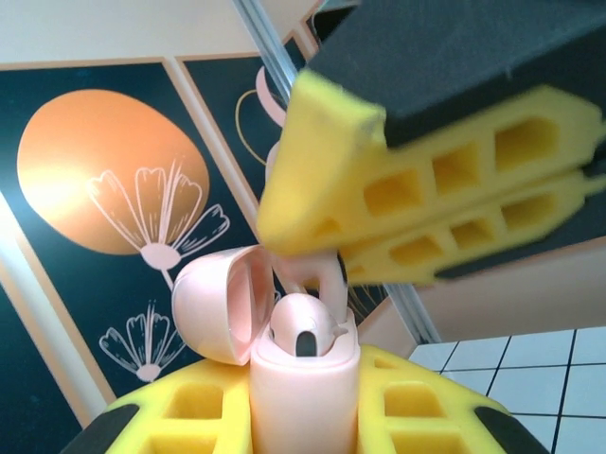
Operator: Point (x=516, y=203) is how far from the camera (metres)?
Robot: I'd estimate 0.082 metres.
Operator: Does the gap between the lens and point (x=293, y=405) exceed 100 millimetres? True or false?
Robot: false
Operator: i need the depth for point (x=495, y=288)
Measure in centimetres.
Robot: About 72.1 centimetres from the camera.
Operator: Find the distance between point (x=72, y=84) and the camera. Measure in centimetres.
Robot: Estimated at 54.6 centimetres.
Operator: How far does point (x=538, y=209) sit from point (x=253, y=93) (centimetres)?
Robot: 77.4 centimetres
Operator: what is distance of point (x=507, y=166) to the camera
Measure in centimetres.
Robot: The camera is 6.6 centimetres from point (x=507, y=166).
